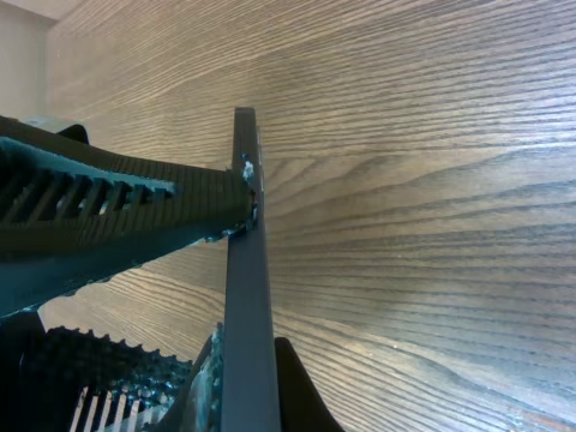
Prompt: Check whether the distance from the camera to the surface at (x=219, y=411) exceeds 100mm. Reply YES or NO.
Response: NO

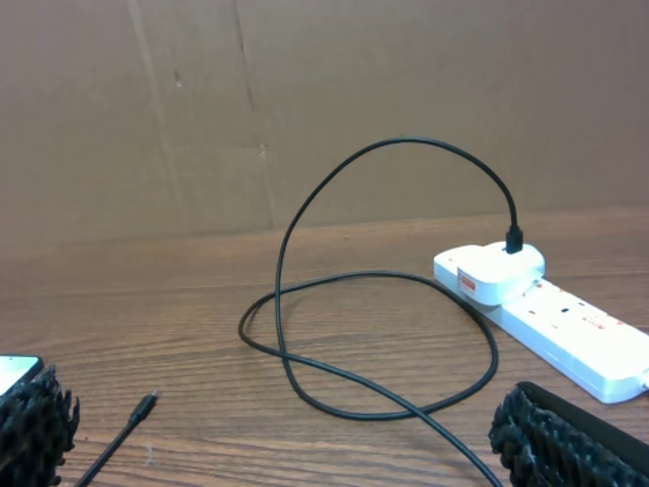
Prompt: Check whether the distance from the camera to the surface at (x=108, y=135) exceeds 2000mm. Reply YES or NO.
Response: NO

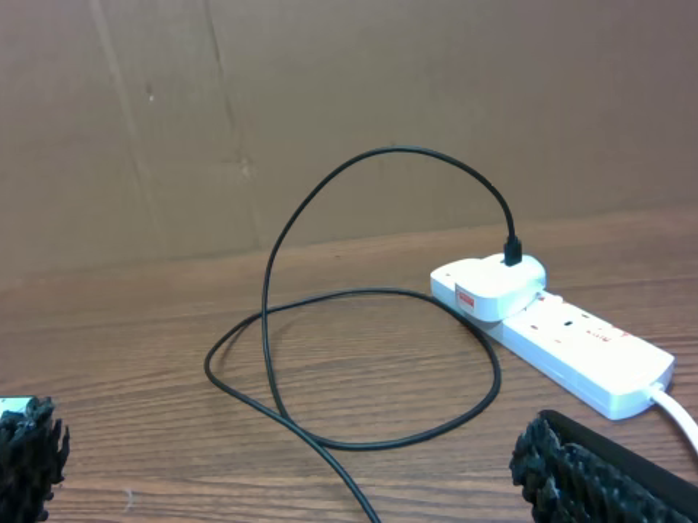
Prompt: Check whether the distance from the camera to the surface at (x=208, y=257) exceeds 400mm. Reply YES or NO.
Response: YES

